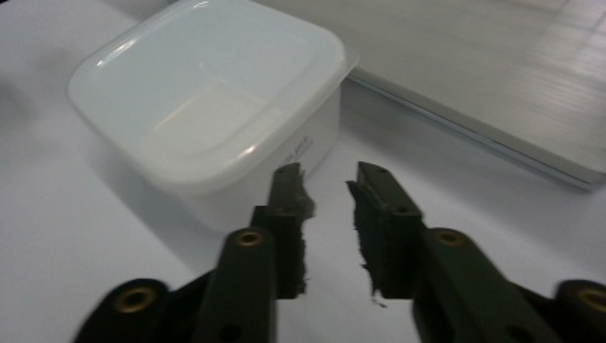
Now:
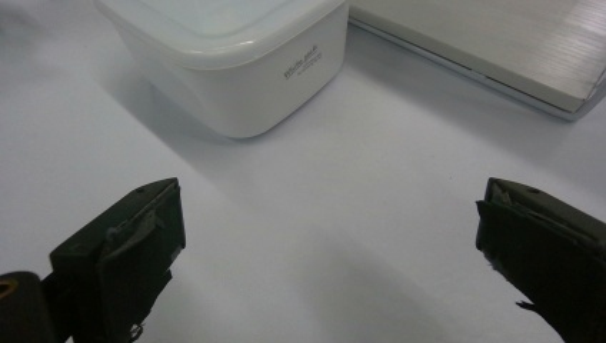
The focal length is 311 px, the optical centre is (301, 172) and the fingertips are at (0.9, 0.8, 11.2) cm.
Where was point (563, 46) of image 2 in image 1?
[575, 103]
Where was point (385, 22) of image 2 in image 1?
[382, 81]
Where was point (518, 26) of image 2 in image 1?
[524, 79]
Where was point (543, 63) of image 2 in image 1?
[555, 126]
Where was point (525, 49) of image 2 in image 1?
[533, 109]
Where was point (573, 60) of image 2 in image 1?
[587, 121]
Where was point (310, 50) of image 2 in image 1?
[301, 142]
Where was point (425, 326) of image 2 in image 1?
out of view
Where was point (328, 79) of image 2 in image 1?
[323, 155]
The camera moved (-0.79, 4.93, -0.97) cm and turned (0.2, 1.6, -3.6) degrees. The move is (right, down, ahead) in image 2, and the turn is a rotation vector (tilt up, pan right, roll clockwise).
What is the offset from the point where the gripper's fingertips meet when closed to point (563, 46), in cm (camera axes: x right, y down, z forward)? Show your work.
Same point in image 1: (575, 103)
Lens distortion: small
Without the rotation = (575, 103) rotated by (-0.2, -1.6, 3.6) degrees = (563, 122)
Disparity in y = 122 - 46 = 76 px
Pixels from centre = 122 - 172 = -50 px
Depth = (focal length * move down - pixels from centre * move ahead) / disparity = (311 * 4.93 - (-50) * (-0.97)) / 76 = (1533.23 - 48.5) / 76 = 1484.73 / 76 = 19.5 cm
Right of the camera ~ 16.6 cm
Down from the camera ~ -8.0 cm
Offset = (right, down, depth) - fingertips = (16.6, -8.0, 19.5) - (0.9, 0.8, 11.2) = (15.7, -8.8, 8.3) cm
Is that point where the fingertips would close? no
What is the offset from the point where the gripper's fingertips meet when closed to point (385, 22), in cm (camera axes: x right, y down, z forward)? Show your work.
Same point in image 1: (382, 81)
Lens distortion: small
Without the rotation = (382, 81) rotated by (-0.2, -1.6, 3.6) degrees = (378, 88)
Disparity in y = 88 - 22 = 66 px
Pixels from centre = 88 - 172 = -84 px
Depth = (focal length * move down - pixels from centre * move ahead) / disparity = (311 * 4.93 - (-84) * (-0.97)) / 66 = (1533.23 - 81.48) / 66 = 1451.75 / 66 = 22.0 cm
Right of the camera = (x - centre x) * depth / focal length = (385 - 301) * 22.0 / 311 = 5.9 cm
Down from the camera = (y - centre y) * depth / focal length = (22 - 172) * 22.0 / 311 = -10.6 cm
Offset = (right, down, depth) - fingertips = (5.9, -10.6, 22.0) - (0.9, 0.8, 11.2) = (5.0, -11.4, 10.8) cm
Is that point where the fingertips would close? no
